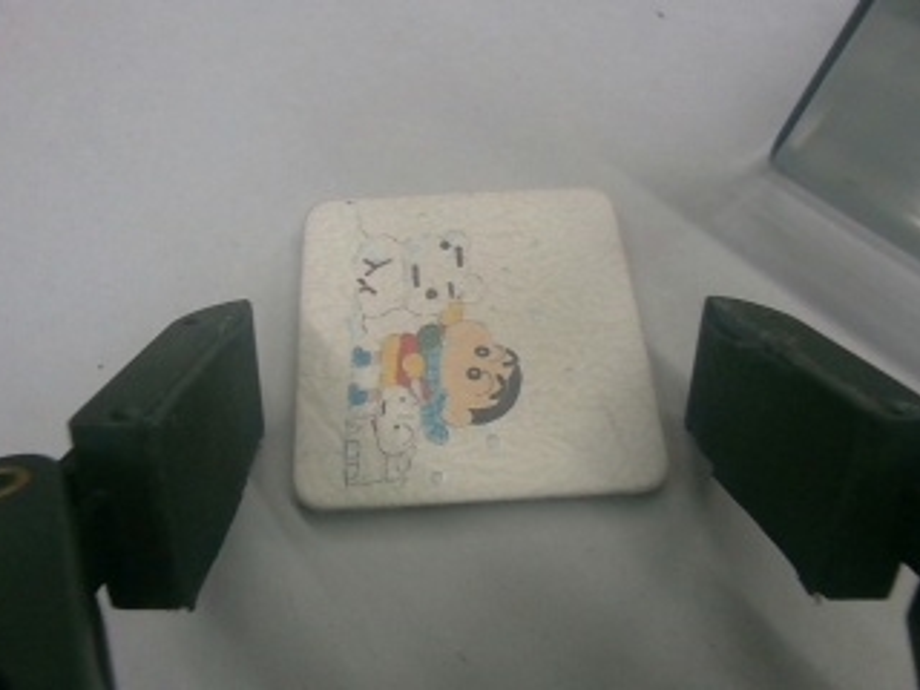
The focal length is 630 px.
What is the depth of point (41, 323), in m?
0.113
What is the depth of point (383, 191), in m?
0.124
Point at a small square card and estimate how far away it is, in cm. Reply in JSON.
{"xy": [475, 395], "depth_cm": 9.9}
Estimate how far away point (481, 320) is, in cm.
10.4
